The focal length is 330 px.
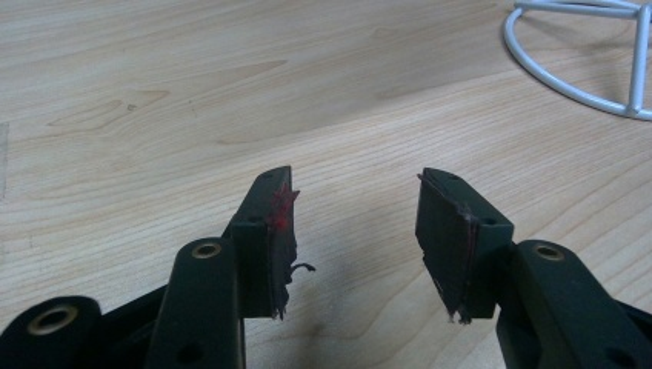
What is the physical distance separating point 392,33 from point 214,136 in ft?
0.47

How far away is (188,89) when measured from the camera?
0.19m

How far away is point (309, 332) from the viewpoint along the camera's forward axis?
0.12 m

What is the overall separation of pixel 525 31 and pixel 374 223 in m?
0.20

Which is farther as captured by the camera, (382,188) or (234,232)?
(382,188)

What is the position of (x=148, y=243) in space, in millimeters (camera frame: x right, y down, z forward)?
(-72, 24, 135)

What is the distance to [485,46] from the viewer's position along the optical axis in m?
0.22

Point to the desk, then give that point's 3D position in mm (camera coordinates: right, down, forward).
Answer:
[191, 99], at (-75, -48, 186)

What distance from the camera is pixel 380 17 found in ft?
0.79

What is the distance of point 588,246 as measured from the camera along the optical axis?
0.14m

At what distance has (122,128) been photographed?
0.564ft

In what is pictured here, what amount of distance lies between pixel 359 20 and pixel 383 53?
41mm

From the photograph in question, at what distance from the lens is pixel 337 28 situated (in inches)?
9.14

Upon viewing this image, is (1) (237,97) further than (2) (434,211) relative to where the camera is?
Yes

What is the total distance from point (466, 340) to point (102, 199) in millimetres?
159

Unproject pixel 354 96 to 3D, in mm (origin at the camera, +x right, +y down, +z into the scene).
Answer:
(16, -50, 190)

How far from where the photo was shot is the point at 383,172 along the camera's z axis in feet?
0.52

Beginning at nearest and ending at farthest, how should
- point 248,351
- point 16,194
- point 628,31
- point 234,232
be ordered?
point 234,232 → point 248,351 → point 16,194 → point 628,31
